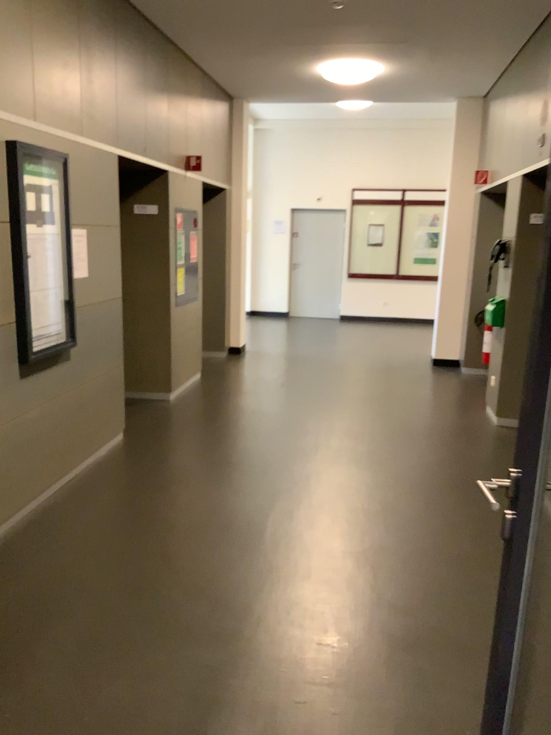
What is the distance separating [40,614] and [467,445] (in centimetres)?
322

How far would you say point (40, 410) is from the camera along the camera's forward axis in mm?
3488

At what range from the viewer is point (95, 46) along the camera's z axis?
3.88m

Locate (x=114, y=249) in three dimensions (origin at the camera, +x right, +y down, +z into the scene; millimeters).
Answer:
(-1155, -793, 4469)

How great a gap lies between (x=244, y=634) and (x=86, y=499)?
1.57 meters

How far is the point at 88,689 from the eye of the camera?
2133 millimetres

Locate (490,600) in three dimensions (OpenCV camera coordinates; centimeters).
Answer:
(98, 109, 280)

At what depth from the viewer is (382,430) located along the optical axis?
4.90 metres

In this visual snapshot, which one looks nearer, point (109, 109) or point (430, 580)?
point (430, 580)

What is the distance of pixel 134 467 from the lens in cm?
416

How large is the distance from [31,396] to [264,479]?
1521 mm

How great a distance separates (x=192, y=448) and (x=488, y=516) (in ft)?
6.83

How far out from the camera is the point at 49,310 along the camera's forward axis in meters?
3.46

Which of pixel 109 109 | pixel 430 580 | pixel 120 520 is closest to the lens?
pixel 430 580

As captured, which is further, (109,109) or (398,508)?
(109,109)

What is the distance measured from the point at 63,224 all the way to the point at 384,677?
281 cm

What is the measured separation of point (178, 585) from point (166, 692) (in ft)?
2.17

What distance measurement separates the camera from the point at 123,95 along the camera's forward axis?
431 cm

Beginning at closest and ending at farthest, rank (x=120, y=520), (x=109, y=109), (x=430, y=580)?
(x=430, y=580), (x=120, y=520), (x=109, y=109)

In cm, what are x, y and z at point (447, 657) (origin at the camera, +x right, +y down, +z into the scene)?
(67, 115, 237)

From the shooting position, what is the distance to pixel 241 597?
270cm

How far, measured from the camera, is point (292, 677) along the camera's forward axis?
2230 mm

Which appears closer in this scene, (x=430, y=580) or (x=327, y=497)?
(x=430, y=580)
